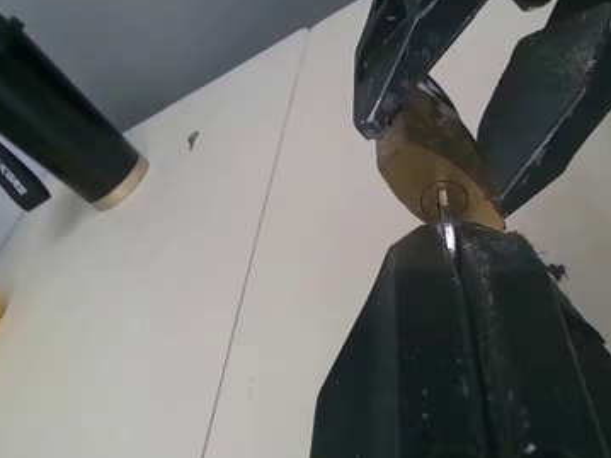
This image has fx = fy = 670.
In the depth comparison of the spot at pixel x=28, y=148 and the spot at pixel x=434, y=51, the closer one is the spot at pixel x=434, y=51.
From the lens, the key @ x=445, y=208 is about 10.3 centimeters away.
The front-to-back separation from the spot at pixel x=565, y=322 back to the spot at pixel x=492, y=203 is 3.9 centimeters.
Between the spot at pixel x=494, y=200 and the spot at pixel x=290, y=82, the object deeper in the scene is the spot at pixel x=290, y=82.
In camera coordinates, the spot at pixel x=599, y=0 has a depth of 12.9 centimeters.
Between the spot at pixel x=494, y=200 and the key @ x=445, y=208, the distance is 1.1 centimeters.
